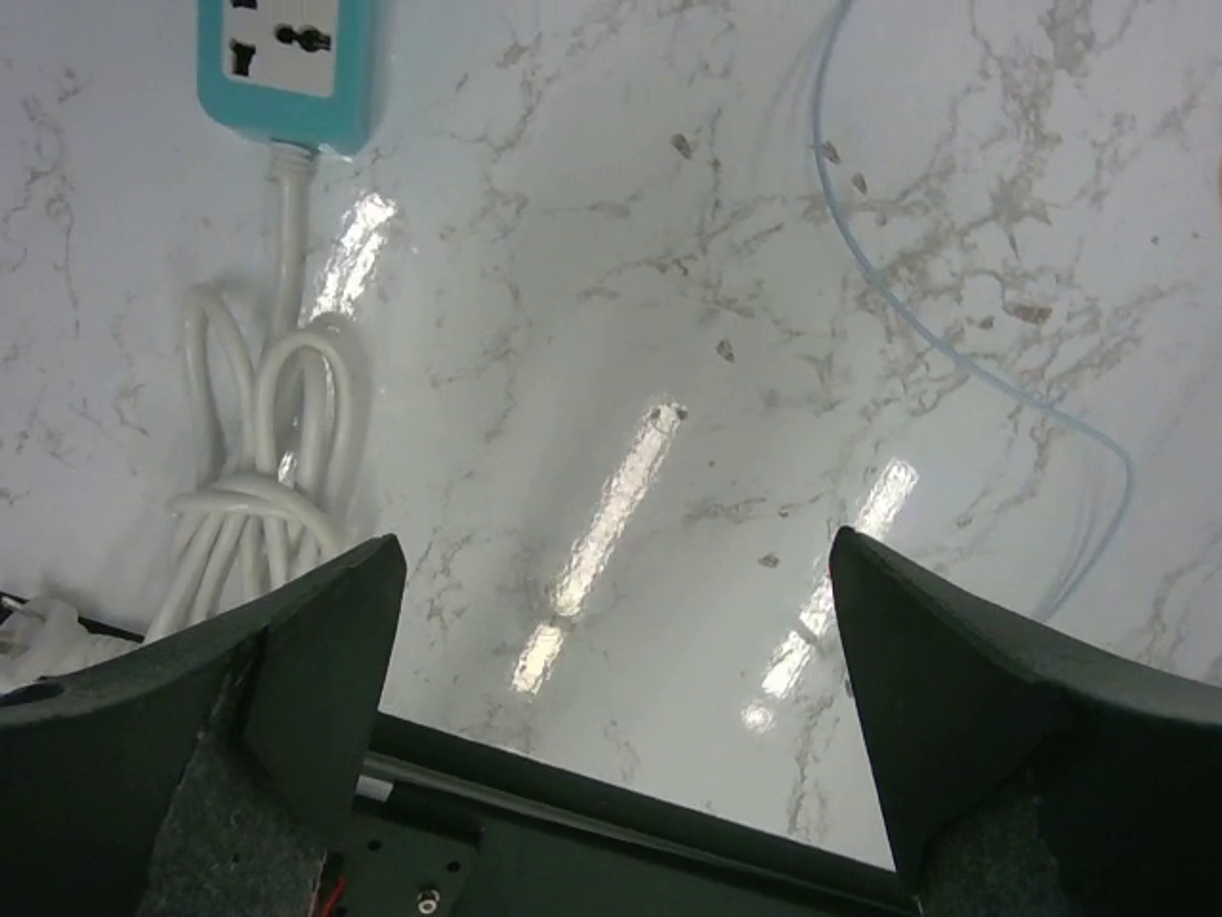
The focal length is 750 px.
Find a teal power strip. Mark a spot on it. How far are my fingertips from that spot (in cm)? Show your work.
Where the fingertips would meet: pixel (613, 555), depth ≈ 14.9 cm
Teal power strip: pixel (287, 67), depth ≈ 23.9 cm
Ahead = object depth - fingertip depth = 23.9 - 14.9 = 9.0 cm
Right of the fingertips ≈ -10.7 cm
Down from the fingertips ≈ -14.6 cm
Straight-line distance = √(ahead² + right² + down²) = √(9.0² + (-10.7)² + (-14.6)²) = 20.2 cm
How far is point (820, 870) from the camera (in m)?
0.424
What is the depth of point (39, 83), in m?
0.252
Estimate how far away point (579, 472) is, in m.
0.329
